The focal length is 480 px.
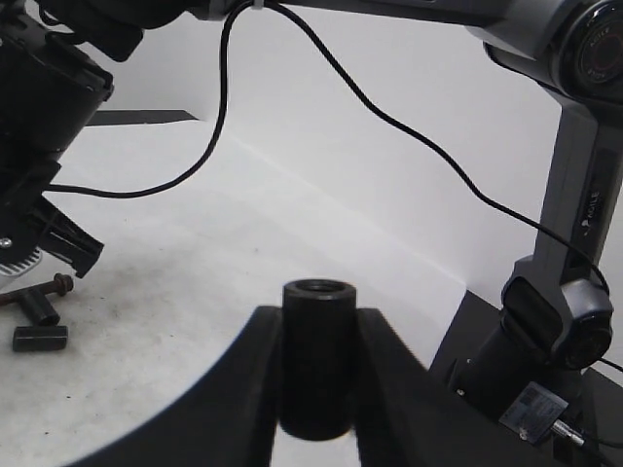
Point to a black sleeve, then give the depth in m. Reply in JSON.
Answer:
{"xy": [320, 365], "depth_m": 0.105}

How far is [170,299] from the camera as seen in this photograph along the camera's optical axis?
46.5cm

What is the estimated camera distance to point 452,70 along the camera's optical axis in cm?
69.6

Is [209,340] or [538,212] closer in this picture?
[209,340]

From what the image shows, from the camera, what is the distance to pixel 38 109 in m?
0.25

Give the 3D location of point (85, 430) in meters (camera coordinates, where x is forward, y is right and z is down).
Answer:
(0.320, -0.150, 0.144)

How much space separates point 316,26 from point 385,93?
154mm

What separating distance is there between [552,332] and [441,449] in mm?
427

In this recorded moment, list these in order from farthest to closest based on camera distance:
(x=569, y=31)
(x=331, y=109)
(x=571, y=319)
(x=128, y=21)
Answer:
(x=331, y=109) → (x=571, y=319) → (x=569, y=31) → (x=128, y=21)

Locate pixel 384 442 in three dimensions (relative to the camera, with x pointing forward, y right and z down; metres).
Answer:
(0.077, 0.011, 0.037)

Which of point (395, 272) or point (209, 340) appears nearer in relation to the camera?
point (209, 340)

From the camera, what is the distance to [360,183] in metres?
0.82

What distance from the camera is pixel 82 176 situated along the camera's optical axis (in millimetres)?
592

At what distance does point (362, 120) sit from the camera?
781 millimetres

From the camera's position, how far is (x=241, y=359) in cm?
8.8

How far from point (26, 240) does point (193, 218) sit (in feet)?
1.09

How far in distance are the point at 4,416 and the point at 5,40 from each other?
0.747 feet

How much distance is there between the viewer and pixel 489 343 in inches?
19.89
